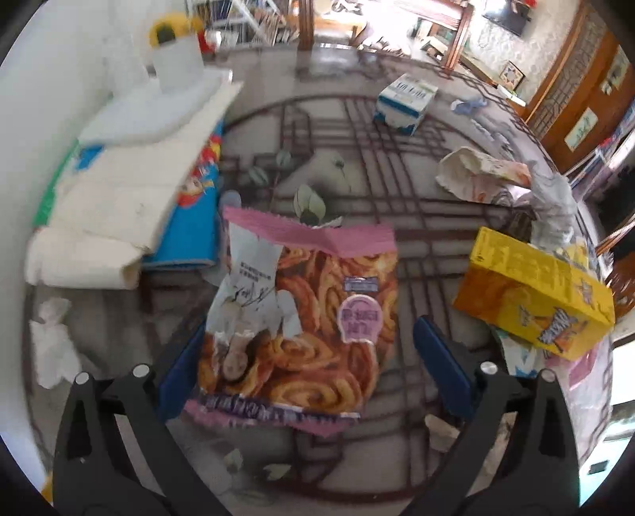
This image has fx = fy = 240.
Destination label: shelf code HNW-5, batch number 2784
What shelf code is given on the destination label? HNW-5
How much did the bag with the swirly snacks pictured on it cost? I can't tell what the bag cost from this photo.
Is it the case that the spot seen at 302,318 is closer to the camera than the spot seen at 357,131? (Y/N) Y
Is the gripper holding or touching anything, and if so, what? The gripper's jaws are open on either side of the pink-edged snack bag, and it doesn't appear to be gripping anything.
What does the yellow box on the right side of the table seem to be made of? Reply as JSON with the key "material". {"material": "cardboard"}
